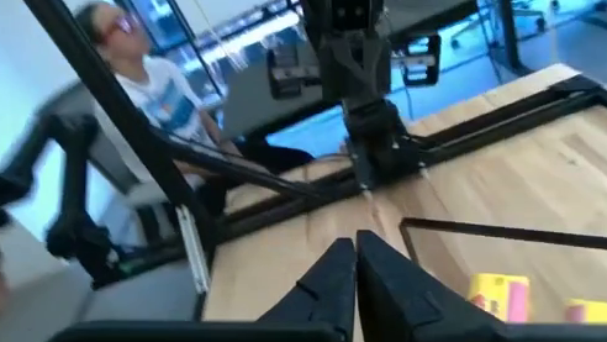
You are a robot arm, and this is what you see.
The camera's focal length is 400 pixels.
Check if the table at x=295, y=246 is closer to camera than point x=244, y=83. True or false? True
How far is point x=257, y=96 from where the picture was taken (cm)? Around 128.1 cm
What's the z-distance of point x=152, y=79 from the camera (cm)? Around 132.1 cm
Could you work out the distance between point x=244, y=83 and the table at x=295, y=246 (cm)? Around 90.0 cm
distance from point x=575, y=91 to point x=558, y=162 (cm)? Around 18.4 cm
